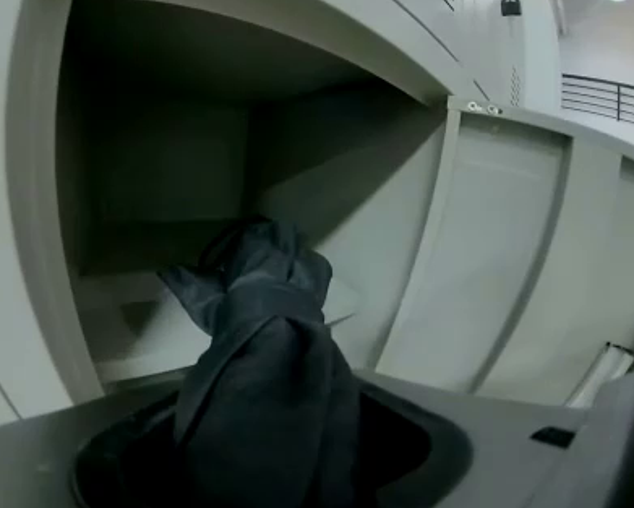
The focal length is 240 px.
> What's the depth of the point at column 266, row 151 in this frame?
410 millimetres from the camera.
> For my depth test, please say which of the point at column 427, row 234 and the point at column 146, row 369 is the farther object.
The point at column 427, row 234 is deeper.
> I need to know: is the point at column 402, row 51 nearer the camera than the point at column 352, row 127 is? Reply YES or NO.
YES.
